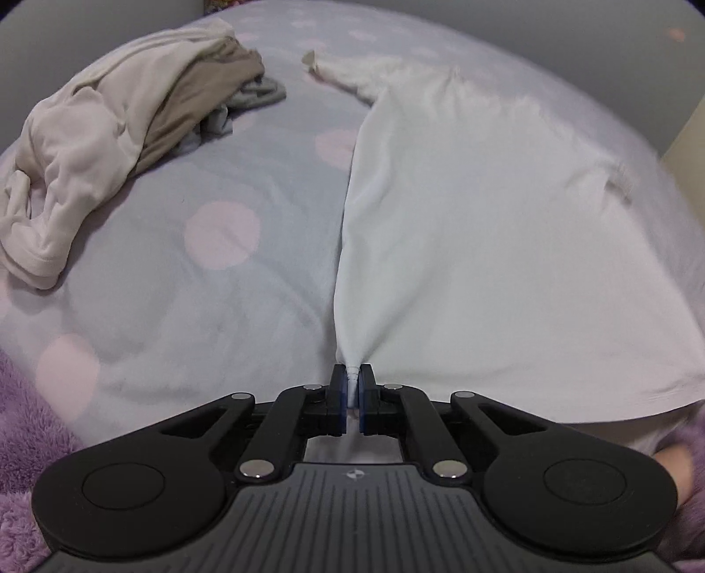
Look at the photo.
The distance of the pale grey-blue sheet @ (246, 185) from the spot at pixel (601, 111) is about 140.4 cm.
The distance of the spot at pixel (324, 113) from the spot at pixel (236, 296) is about 27.7 cm.
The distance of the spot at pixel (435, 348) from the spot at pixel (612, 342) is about 23.2 cm.
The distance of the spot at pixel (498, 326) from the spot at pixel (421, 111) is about 32.5 cm.
